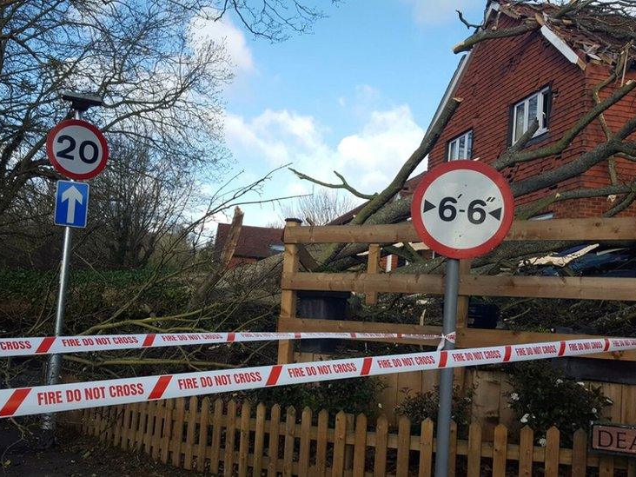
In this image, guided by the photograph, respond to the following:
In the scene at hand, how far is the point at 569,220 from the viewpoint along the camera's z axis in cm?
507

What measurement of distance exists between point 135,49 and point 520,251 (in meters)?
8.63

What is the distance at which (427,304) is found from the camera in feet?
26.8

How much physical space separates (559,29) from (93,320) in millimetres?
11872

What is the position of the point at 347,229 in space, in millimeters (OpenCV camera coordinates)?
(257, -74, 6041)

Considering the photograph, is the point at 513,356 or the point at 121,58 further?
the point at 121,58

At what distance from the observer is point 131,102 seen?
1476cm

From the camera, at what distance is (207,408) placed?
5.72m

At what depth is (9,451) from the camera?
6318 millimetres

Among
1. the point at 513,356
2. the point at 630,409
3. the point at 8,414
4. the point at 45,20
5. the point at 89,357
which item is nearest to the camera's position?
the point at 8,414

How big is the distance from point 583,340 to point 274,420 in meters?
2.29

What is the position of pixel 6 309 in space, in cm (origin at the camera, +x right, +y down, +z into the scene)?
(-449, 103, 1019)

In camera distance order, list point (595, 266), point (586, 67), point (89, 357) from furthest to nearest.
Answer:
point (586, 67)
point (595, 266)
point (89, 357)

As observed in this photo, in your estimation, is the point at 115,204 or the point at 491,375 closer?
the point at 491,375

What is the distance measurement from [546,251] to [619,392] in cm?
250

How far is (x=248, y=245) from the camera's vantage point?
2008 inches

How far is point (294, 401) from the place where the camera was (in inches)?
234

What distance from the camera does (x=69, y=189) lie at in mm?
6436

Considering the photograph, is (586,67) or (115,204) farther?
(115,204)

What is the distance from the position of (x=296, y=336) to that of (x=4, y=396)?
243 centimetres

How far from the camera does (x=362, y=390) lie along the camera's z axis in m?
5.69

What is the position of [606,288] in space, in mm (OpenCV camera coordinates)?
(2010, 345, 4894)

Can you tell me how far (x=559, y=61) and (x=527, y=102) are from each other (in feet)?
5.44
